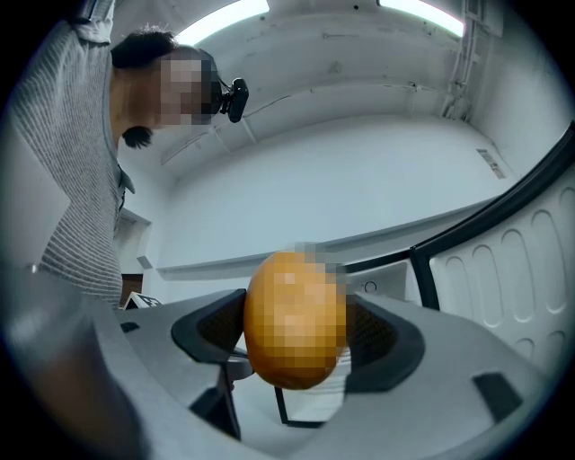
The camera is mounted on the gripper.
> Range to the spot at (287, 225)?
~1.1 m.
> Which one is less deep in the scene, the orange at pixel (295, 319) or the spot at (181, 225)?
The orange at pixel (295, 319).
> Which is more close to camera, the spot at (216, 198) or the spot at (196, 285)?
The spot at (196, 285).
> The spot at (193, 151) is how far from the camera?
~1.7 m.
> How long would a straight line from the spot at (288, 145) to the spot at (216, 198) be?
~1.1 m.
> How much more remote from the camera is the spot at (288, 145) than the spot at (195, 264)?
~0.3 m.
